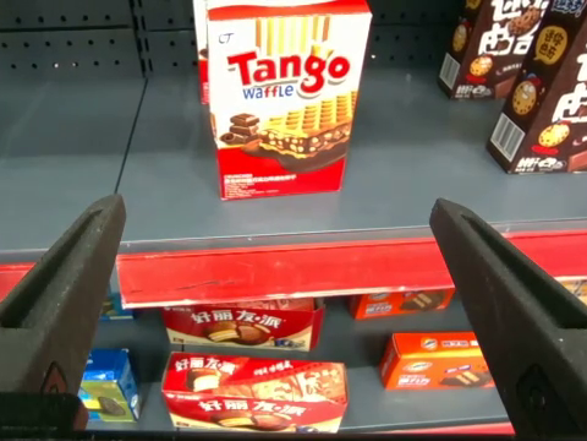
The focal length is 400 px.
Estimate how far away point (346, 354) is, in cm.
62.6
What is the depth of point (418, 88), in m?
0.446
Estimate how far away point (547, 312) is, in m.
0.081
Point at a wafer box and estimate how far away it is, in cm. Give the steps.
Position in the image: (285, 98)
Edge pixels: (208, 99), (357, 99)
Span in the image = 357 − 208 = 149 px
True span ≈ 10.0 cm
Depth = focal length × true span ÷ span in the image = 400 × 10.0 ÷ 149 = 26.8 cm
